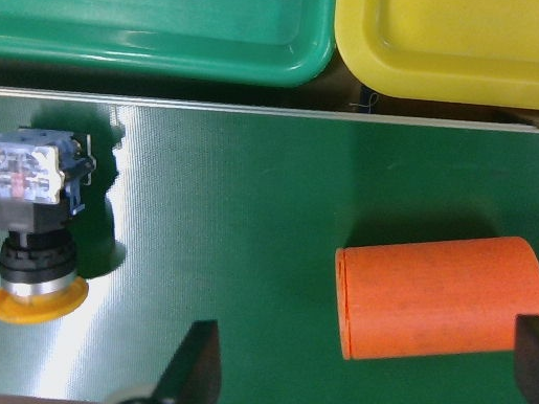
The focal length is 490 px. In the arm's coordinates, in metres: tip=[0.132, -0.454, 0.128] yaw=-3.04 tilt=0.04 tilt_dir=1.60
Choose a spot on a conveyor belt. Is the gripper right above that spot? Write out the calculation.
Conveyor belt: at (253, 217)
Spot straight below the gripper: (358, 287)
Gap right in the image ~ -0.045 m
Gap up in the image ~ 0.021 m
Image right, in the arm's axes = (cos(yaw), sin(yaw)) = (cos(-3.04), sin(-3.04)) = (-0.995, -0.101)
Image up, in the arm's axes = (-sin(yaw), cos(yaw)) = (0.101, -0.995)
Move = gap right * image right + gap up * image up = -0.045 * (-0.995, -0.101) + 0.021 * (0.101, -0.995) = (0.047, -0.016) m
Target = tip + move = (0.132, -0.454) + (0.047, -0.016) = (0.179, -0.470) m
Distance to move = sqrt(0.047**2 + (-0.016)**2) = 0.050 m
Lined up (within 0.02 m)? 0.050 >= 0.02, so no
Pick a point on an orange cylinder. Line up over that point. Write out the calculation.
Orange cylinder: at (441, 297)
Spot straight below the gripper: (358, 287)
Gap right in the image ~ 0.032 m
Gap up in the image ~ -0.004 m
Image right, in the arm's axes = (cos(yaw), sin(yaw)) = (cos(-3.04), sin(-3.04)) = (-0.995, -0.101)
Image up, in the arm's axes = (-sin(yaw), cos(yaw)) = (0.101, -0.995)
Move = gap right * image right + gap up * image up = 0.032 * (-0.995, -0.101) + (-0.004) * (0.101, -0.995) = (-0.032, 0.001) m
Target = tip + move = (0.132, -0.454) + (-0.032, 0.001) = (0.100, -0.453) m
Distance to move = sqrt((-0.032)**2 + 0.001**2) = 0.032 m
Lined up before moving (within 0.02 m)? 0.032 >= 0.02, so no
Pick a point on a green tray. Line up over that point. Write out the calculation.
Green tray: at (96, 27)
Spot straight below the gripper: (358, 287)
Gap right in the image ~ -0.136 m
Gap up in the image ~ 0.111 m
Image right, in the arm's axes = (cos(yaw), sin(yaw)) = (cos(-3.04), sin(-3.04)) = (-0.995, -0.101)
Image up, in the arm's axes = (-sin(yaw), cos(yaw)) = (0.101, -0.995)
Move = gap right * image right + gap up * image up = -0.136 * (-0.995, -0.101) + 0.111 * (0.101, -0.995) = (0.147, -0.097) m
Target = tip + move = (0.132, -0.454) + (0.147, -0.097) = (0.279, -0.551) m
Distance to move = sqrt(0.147**2 + (-0.097)**2) = 0.176 m
Lined up before moving (within 0.02 m)? 0.176 >= 0.02, so no
